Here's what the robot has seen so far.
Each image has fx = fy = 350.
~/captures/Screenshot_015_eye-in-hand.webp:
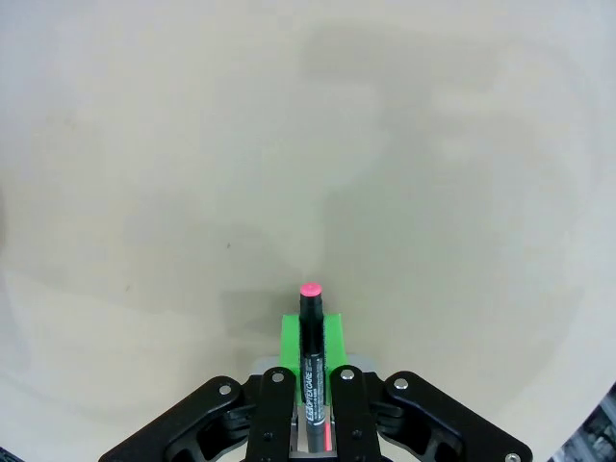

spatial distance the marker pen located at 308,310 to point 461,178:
85 mm
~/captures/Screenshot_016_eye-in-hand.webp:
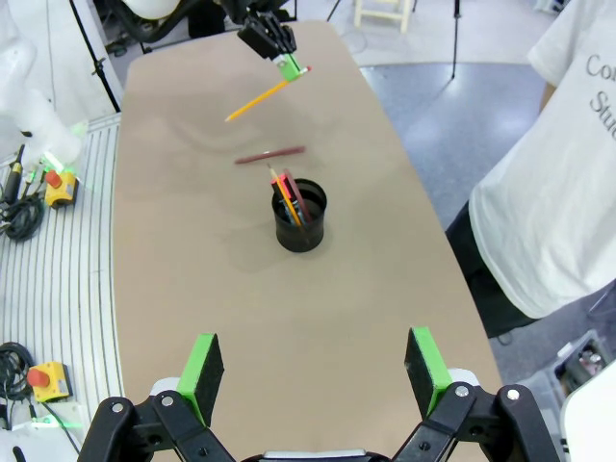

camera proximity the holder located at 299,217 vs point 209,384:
point 209,384
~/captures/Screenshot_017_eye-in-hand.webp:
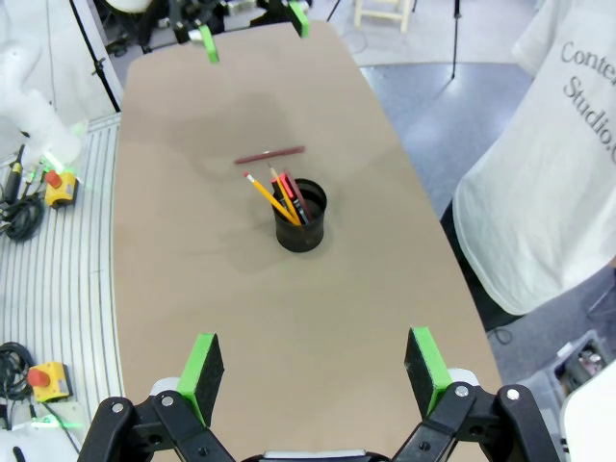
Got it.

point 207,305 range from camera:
545 mm
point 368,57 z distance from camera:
2313 mm
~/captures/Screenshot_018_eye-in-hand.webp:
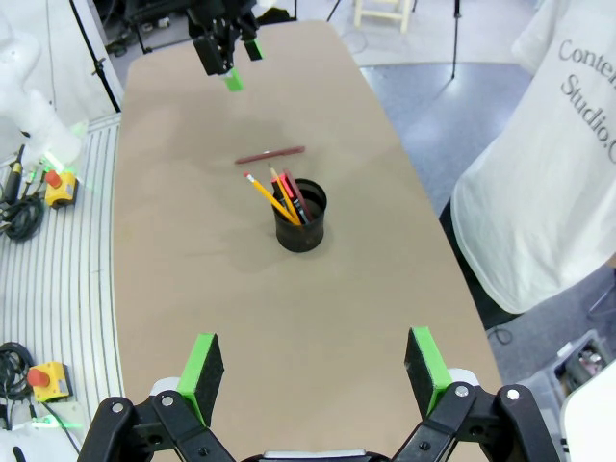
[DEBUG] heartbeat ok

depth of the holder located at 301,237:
538 mm
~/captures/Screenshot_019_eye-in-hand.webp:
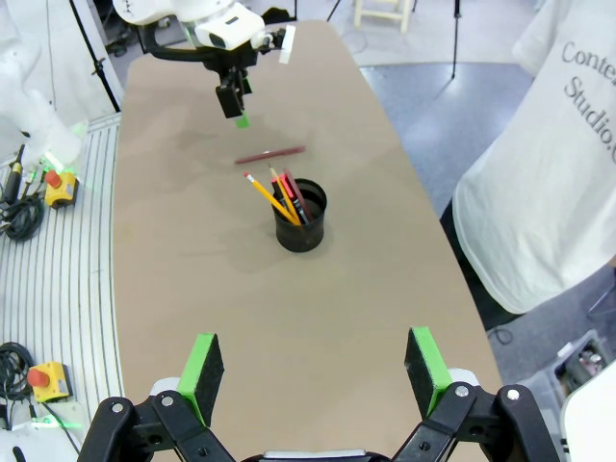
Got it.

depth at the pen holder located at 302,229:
515 mm
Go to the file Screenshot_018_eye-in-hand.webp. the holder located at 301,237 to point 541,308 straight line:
1557 mm
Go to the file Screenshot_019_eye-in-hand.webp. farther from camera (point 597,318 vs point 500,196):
point 597,318
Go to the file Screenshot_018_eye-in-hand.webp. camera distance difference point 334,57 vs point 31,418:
332 mm
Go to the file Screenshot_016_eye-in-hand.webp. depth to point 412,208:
626 mm
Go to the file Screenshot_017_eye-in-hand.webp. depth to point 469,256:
710 mm
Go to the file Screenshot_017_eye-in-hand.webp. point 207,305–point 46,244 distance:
563 mm
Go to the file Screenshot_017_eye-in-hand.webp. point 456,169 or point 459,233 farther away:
point 456,169
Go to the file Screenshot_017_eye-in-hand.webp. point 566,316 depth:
1451 mm
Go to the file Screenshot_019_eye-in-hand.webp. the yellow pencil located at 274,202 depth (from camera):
502 mm
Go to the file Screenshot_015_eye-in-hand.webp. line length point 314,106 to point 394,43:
41 mm
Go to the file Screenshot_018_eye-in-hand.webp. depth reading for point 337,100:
750 mm
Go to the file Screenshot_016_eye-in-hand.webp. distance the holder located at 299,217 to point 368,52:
2294 mm
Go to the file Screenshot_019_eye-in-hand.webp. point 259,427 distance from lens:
462 mm
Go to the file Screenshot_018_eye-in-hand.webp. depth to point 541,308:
1477 mm
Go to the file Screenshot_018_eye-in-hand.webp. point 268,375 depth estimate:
498 mm
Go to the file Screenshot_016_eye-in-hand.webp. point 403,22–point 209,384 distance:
3068 mm
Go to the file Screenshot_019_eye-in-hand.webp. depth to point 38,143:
717 mm
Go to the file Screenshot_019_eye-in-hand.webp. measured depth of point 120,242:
594 mm
